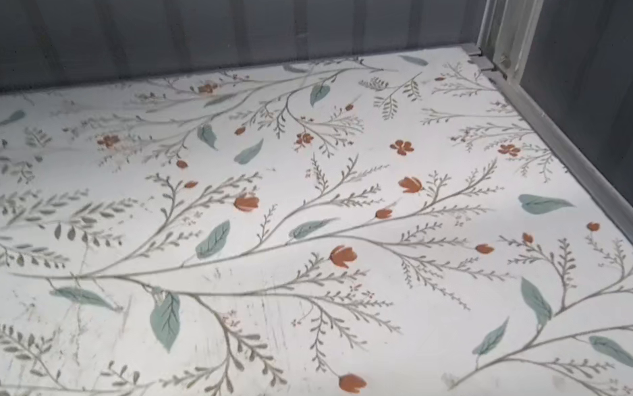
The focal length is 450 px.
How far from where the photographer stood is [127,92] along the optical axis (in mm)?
396

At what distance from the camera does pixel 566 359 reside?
20.0 cm

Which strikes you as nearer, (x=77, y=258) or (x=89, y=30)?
(x=77, y=258)

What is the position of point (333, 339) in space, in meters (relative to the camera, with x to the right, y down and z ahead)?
(0.008, 0.065, 0.213)

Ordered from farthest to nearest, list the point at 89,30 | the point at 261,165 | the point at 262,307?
the point at 89,30 > the point at 261,165 > the point at 262,307

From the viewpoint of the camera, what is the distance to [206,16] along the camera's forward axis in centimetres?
43.6

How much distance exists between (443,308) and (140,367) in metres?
0.149

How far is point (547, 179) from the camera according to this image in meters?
0.299

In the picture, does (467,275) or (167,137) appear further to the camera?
(167,137)

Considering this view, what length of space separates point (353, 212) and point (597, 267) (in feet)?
0.456

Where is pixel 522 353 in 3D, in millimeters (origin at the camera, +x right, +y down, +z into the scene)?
(97, 69, 204)

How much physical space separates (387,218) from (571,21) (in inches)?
9.90

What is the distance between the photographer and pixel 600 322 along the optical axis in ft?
0.705

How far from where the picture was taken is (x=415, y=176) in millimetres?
305

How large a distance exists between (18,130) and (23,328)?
0.619 ft

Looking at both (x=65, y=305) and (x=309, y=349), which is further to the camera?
(x=65, y=305)

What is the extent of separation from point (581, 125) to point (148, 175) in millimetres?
343

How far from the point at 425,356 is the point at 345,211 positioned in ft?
0.340

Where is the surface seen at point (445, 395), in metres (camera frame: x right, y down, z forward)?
(0.057, 0.082, 0.189)

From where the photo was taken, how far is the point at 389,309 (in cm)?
22.5

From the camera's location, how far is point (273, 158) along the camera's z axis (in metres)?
0.324

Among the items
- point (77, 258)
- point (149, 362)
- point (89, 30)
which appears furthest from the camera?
point (89, 30)

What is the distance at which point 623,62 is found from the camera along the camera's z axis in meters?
0.339
